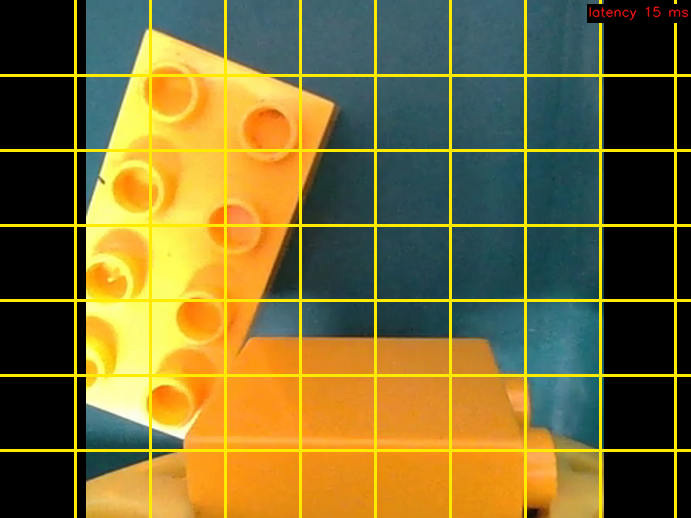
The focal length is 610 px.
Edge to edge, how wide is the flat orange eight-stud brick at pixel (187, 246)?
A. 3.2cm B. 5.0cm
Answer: A.
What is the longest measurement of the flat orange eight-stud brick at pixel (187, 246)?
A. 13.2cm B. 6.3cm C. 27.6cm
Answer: B.
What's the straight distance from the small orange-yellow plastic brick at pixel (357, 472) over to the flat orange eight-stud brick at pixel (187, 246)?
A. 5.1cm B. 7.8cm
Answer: A.
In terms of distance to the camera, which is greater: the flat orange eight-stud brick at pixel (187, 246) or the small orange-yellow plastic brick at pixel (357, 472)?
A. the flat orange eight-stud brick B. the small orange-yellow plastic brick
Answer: A.
